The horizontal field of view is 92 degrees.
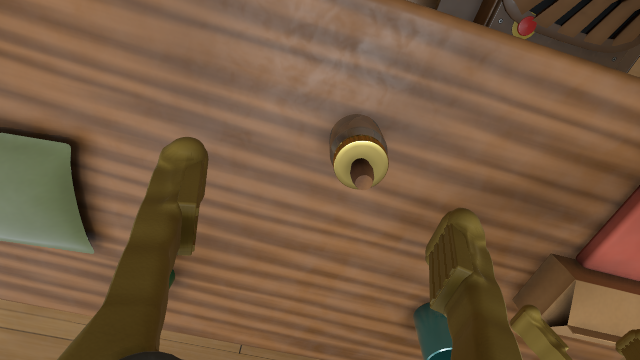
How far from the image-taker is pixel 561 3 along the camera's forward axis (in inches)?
21.15

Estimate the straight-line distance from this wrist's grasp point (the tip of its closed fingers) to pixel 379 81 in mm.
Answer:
303

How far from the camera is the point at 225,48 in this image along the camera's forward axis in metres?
0.381

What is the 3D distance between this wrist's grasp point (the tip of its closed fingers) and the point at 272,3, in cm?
31.3

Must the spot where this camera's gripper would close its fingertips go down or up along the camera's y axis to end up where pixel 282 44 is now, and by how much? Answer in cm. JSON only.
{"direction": "up", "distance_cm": 17.5}

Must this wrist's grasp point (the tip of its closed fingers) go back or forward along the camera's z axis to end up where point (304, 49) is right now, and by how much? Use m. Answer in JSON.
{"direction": "forward", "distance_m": 0.245}

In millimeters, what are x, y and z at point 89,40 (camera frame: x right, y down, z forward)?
(-284, -172, 380)

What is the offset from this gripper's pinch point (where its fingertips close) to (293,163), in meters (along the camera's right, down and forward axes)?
(-0.041, -0.033, 0.319)

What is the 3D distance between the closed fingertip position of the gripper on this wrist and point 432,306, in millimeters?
58

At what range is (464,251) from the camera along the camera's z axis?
0.363ft

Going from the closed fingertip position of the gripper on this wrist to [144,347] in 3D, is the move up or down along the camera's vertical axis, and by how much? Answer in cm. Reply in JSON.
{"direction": "down", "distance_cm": 2.2}

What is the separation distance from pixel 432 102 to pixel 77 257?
64.7 centimetres

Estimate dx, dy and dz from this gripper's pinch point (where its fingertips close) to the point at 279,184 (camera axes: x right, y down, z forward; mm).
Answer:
(-64, -2, 336)

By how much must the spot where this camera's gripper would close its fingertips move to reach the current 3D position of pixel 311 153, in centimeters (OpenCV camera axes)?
(-1.5, -4.7, 31.1)

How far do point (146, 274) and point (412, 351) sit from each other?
725 mm

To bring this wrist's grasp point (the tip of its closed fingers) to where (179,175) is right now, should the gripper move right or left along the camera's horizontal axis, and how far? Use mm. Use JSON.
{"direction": "left", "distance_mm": 49}

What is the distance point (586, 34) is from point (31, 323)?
2.126m

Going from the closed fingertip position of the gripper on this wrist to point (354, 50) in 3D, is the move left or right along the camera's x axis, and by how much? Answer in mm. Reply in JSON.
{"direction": "right", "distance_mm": 40}

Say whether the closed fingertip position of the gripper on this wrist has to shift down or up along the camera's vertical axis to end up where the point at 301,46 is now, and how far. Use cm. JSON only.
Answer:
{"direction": "up", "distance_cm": 17.3}

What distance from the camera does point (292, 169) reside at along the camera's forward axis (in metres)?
0.459
